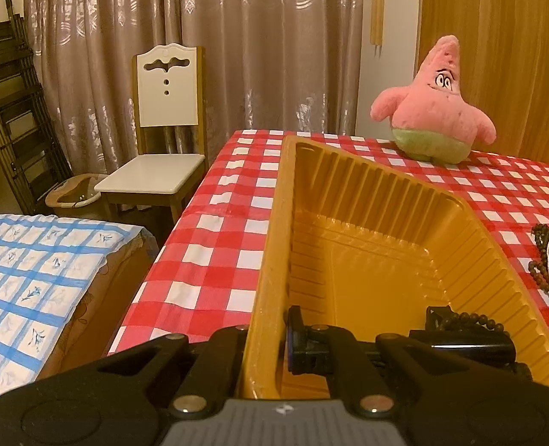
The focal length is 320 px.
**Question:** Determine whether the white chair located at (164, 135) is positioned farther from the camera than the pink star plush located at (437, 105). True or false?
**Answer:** True

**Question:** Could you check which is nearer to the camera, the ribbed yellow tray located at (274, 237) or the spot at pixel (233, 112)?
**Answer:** The ribbed yellow tray located at (274, 237)

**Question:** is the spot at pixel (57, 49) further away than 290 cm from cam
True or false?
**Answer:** False

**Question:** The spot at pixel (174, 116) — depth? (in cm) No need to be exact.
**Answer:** 137 cm

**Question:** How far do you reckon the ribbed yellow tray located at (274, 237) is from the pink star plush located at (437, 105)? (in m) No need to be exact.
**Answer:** 0.44 m

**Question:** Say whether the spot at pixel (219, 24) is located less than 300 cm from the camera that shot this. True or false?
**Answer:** True

